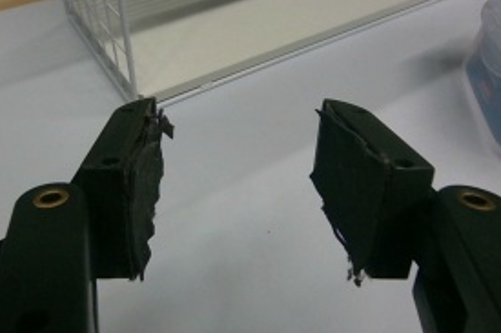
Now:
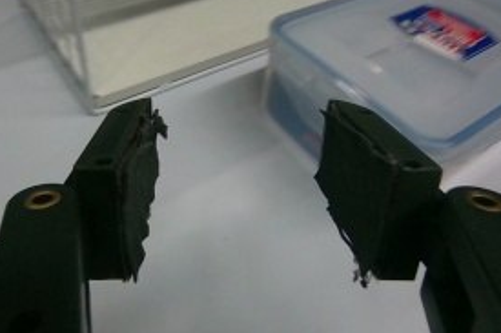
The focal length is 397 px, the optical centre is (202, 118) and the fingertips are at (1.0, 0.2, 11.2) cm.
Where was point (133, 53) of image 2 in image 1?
[175, 55]
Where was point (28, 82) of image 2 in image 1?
[76, 85]
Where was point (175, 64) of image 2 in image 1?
[215, 64]
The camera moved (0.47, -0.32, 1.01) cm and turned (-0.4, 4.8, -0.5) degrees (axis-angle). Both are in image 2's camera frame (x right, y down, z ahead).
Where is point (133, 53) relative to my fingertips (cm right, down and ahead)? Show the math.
Match in image 1: (175, 55)
Lens distortion: small
Corrected for the turn = (175, 55) rotated by (0.4, -4.8, 0.5) degrees = (142, 51)
Disparity in x = 142 - 133 = 9 px, too small to triangulate
Depth by eye ~ 29.8 cm
Right of the camera = (x - centre x) * depth / focal length = (133 - 202) * 29.8 / 397 = -5.2 cm
Down from the camera = (y - centre y) * depth / focal length = (53 - 118) * 29.8 / 397 = -4.9 cm
Offset = (right, down, depth) - fingertips = (-5.2, -4.9, 29.8) - (1.0, 0.2, 11.2) = (-6.2, -5.1, 18.6) cm
Between the fingers? no
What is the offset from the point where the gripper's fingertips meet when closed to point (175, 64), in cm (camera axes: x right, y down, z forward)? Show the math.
Match in image 1: (215, 64)
Lens distortion: small
Corrected for the turn = (215, 64) rotated by (0.4, -4.8, 0.5) degrees = (182, 61)
Disparity in x = 182 - 175 = 7 px, too small to triangulate
Depth by eye ~ 29.3 cm
Right of the camera = (x - centre x) * depth / focal length = (175 - 202) * 29.3 / 397 = -2.0 cm
Down from the camera = (y - centre y) * depth / focal length = (64 - 118) * 29.3 / 397 = -4.0 cm
Offset = (right, down, depth) - fingertips = (-2.0, -4.0, 29.3) - (1.0, 0.2, 11.2) = (-3.0, -4.2, 18.1) cm
Between the fingers? no
